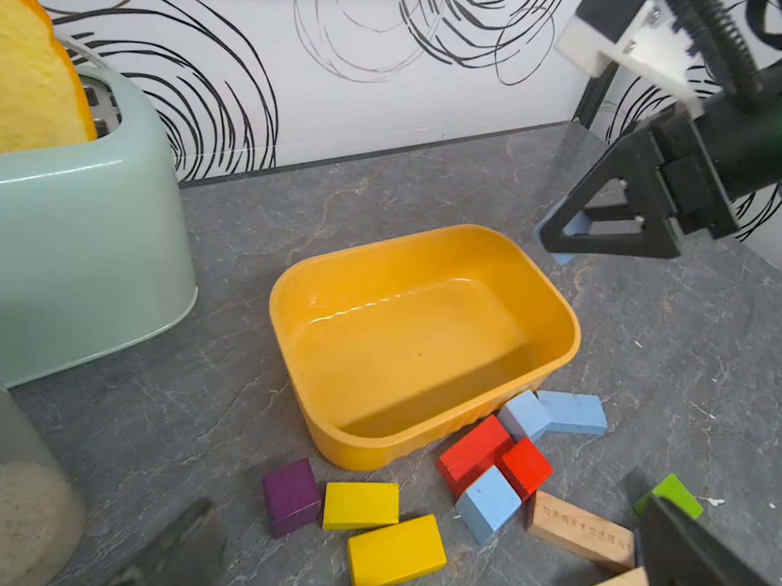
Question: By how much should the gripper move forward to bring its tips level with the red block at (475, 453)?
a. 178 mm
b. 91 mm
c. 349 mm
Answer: a. 178 mm

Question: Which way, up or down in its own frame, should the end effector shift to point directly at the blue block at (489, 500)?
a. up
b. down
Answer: b. down

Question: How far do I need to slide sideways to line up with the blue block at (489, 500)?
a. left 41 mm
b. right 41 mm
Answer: b. right 41 mm

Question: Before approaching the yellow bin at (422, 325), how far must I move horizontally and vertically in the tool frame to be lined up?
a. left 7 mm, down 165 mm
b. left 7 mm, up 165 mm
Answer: a. left 7 mm, down 165 mm

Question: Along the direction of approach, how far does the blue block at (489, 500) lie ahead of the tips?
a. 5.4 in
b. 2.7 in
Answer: a. 5.4 in

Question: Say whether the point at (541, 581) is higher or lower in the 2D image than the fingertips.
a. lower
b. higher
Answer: a. lower

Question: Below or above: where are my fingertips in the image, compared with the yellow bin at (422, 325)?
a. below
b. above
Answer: a. below

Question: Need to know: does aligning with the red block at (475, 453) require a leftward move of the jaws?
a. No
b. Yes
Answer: a. No

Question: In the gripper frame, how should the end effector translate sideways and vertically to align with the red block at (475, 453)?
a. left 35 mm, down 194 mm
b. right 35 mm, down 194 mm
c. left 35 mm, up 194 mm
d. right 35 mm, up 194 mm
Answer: b. right 35 mm, down 194 mm

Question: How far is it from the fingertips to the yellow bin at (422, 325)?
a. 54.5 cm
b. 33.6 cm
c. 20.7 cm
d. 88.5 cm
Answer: b. 33.6 cm

